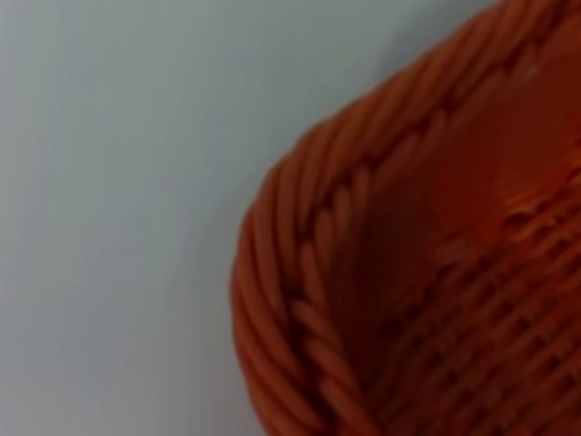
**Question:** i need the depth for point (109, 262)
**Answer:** Point (109, 262) sits about 24.6 centimeters away.

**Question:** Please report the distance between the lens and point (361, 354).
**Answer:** About 24.8 centimeters from the camera.

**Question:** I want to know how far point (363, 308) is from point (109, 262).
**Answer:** About 5.7 centimeters.

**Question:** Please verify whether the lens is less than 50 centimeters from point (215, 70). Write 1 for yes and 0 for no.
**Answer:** 1

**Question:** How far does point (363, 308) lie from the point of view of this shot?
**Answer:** Depth: 24.8 centimeters.

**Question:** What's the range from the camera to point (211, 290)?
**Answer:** Roughly 25.1 centimeters from the viewpoint.

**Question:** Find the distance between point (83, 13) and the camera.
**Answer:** It's 25.8 centimeters away.

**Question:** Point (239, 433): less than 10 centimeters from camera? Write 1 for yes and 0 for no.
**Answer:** 0

